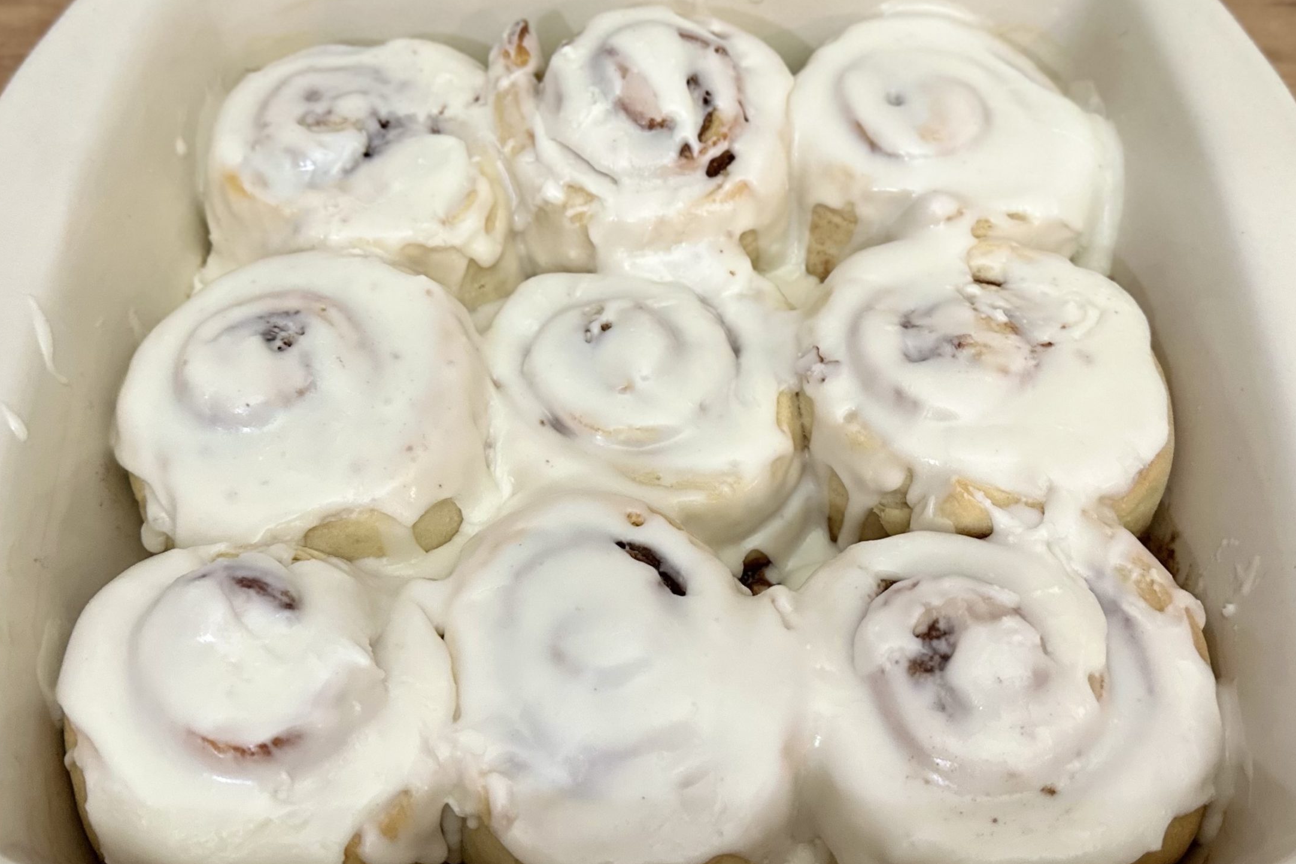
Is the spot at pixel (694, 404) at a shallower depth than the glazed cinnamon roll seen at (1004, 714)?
Nope
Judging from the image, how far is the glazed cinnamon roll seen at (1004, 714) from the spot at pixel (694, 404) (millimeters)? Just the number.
101
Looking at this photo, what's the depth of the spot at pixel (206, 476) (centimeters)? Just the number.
35.5
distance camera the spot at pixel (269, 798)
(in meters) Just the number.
0.315
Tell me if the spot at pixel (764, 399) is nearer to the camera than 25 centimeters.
Nope
